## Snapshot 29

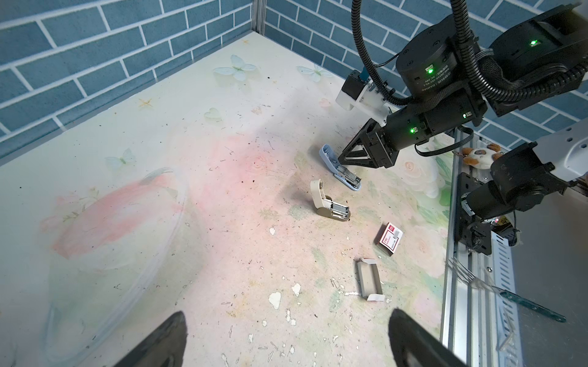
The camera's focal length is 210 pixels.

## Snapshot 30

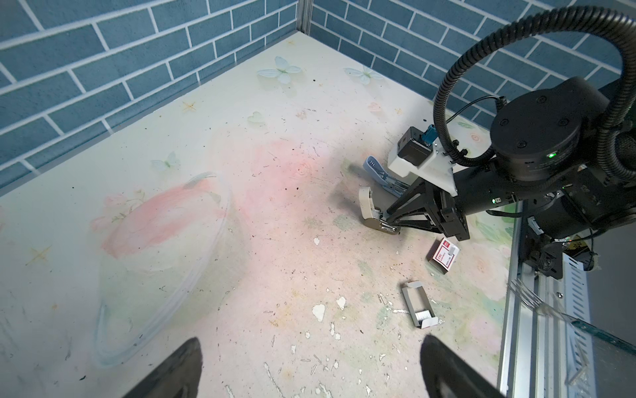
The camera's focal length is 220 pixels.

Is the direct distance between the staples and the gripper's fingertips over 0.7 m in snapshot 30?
No

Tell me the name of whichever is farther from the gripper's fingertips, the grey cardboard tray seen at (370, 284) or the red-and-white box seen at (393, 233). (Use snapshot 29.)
The red-and-white box

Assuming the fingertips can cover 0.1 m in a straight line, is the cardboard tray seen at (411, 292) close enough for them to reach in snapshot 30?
No

